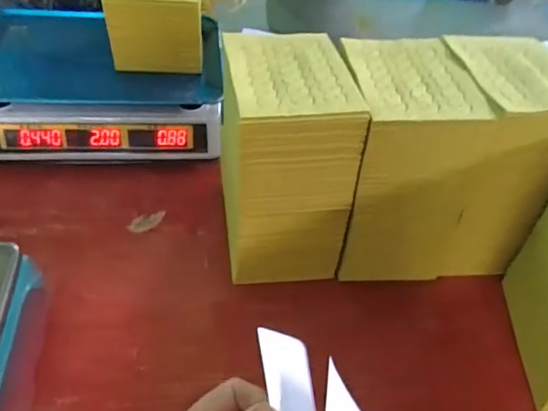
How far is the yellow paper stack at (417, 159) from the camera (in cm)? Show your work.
Edges: (419, 39), (416, 279)
Physical span ≈ 27.3 cm
Span in the image = √((419 − 416)² + (279 − 39)²) = 240 px
Focal length ≈ 490 px
Depth = focal length × physical span / span in the image = 490 × 27.3 / 240 = 55.7 cm
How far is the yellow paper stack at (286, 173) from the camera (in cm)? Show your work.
Edges: (296, 33), (292, 281)
Physical span ≈ 27.4 cm
Span in the image = √((296 − 292)² + (281 − 33)²) = 248 px
Depth = focal length × physical span / span in the image = 490 × 27.4 / 248 = 54.1 cm
